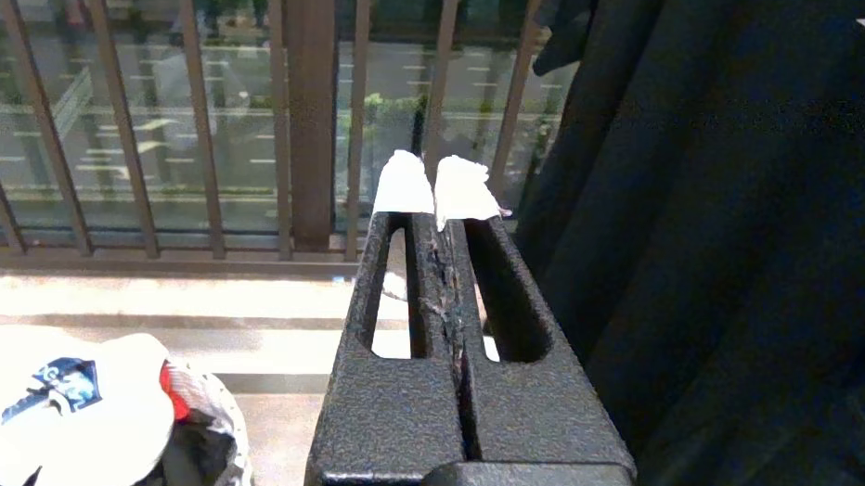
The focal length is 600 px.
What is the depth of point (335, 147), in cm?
102.3
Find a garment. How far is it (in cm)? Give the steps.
Position in the image: (85, 423)
Edge pixels: (33, 373), (146, 474)
Apparent size = √((146 - 33)² + (474 - 373)²) = 152 px
Actual size ≈ 19.9 cm
Distance = focal length × actual size / apparent size = 600 × 19.9 / 152 = 78.6 cm
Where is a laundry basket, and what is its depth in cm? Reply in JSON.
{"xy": [228, 441], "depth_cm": 85.0}
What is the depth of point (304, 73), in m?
0.919
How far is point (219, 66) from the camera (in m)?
0.925
